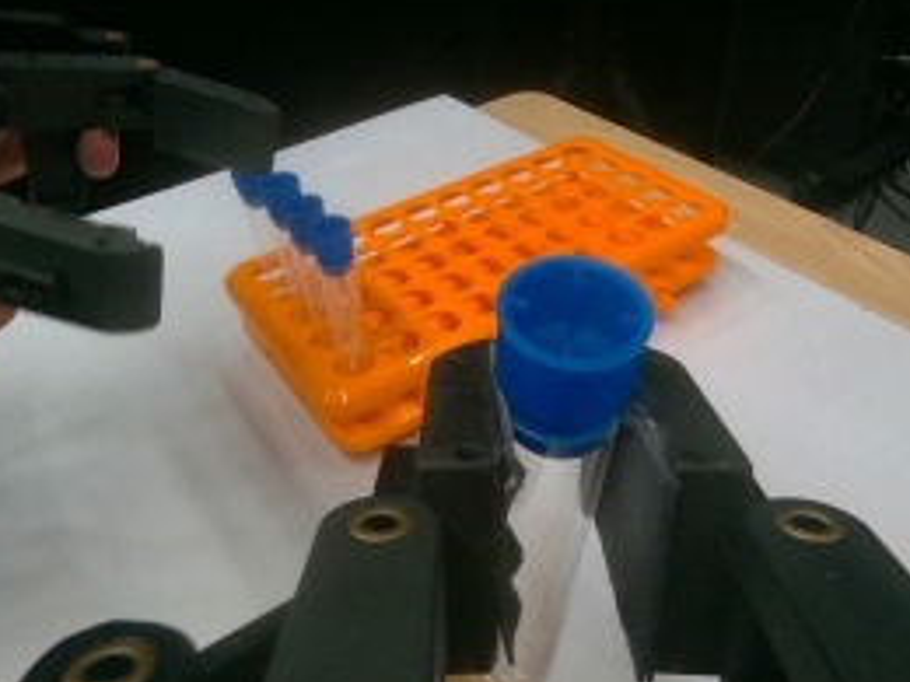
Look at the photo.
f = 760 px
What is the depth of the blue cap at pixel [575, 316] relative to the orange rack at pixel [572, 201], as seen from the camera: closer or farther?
closer
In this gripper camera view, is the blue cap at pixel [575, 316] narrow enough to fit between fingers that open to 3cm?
yes
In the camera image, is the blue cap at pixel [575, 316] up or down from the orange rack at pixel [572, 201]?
down
